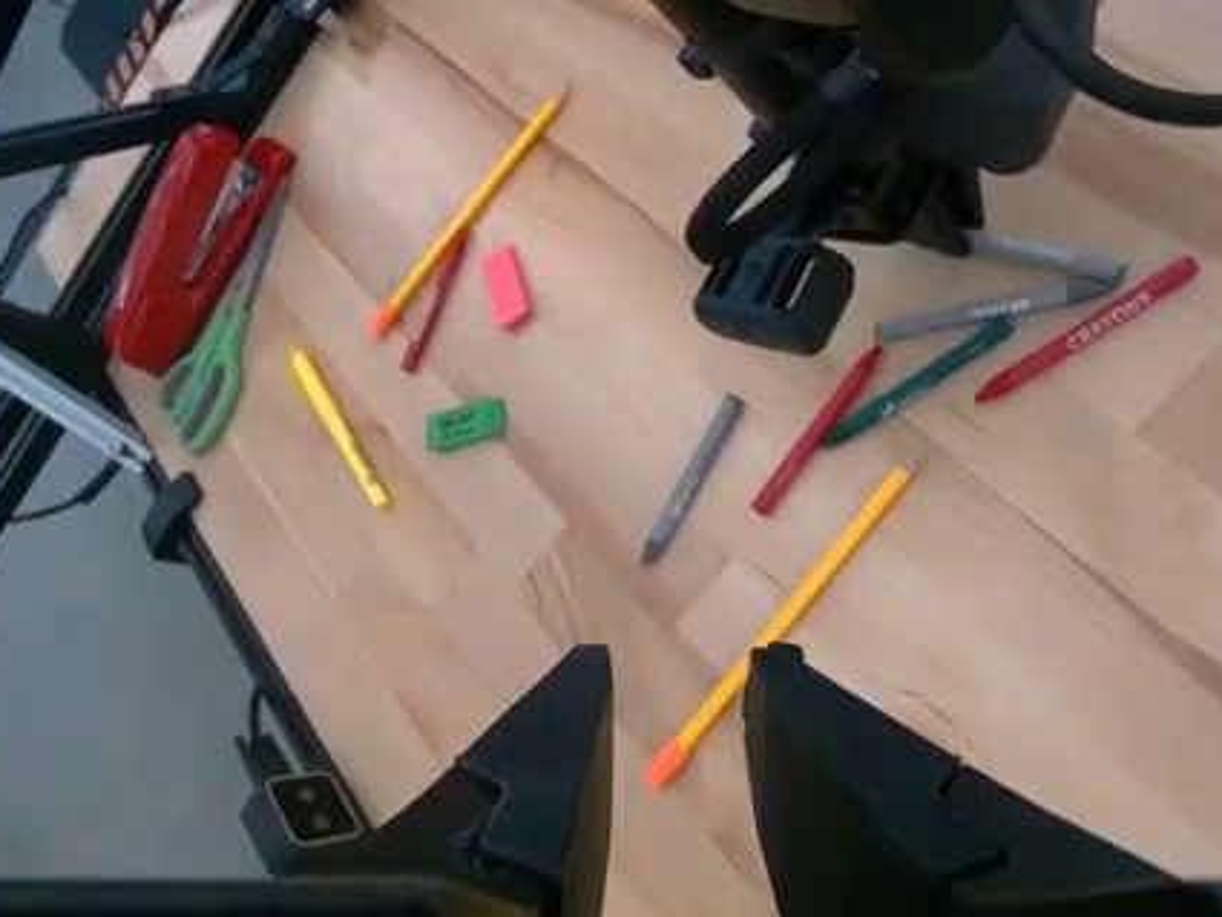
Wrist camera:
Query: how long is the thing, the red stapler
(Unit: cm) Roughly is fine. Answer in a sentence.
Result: The estimate for the length of the red stapler is 17 centimetres.
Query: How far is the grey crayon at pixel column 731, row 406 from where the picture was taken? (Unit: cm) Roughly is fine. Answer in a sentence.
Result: In this image, the depth of the grey crayon at pixel column 731, row 406 is roughly 42 centimetres.
